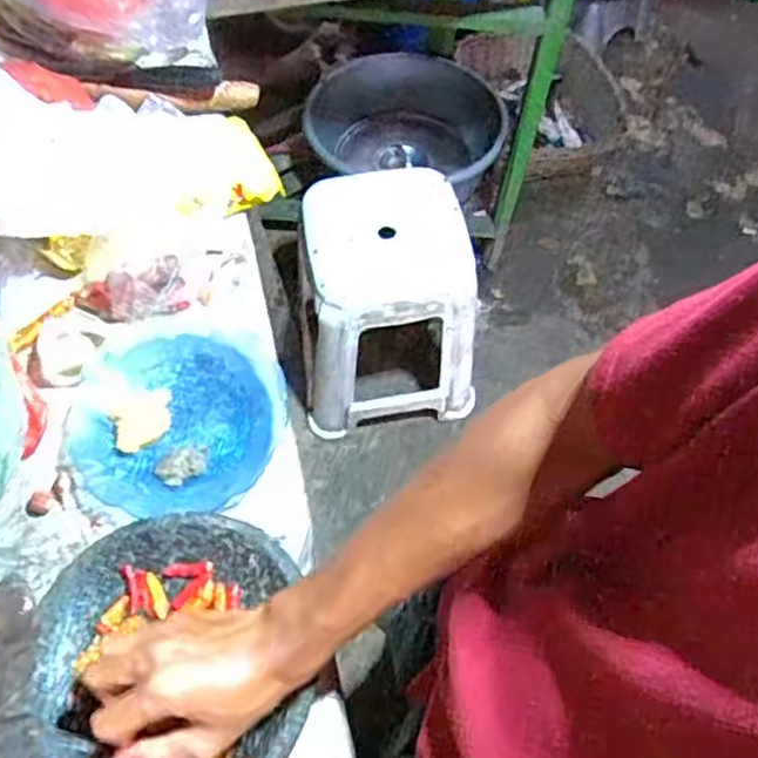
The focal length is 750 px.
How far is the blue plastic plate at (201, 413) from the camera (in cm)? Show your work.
Edges: (66, 426), (275, 426)
Actual span ≈ 18.9 cm
Span in the image = 275 - 66 = 209 px
Distance from the camera = focal length · actual span / span in the image = 750 · 18.9 / 209 = 67.8 cm
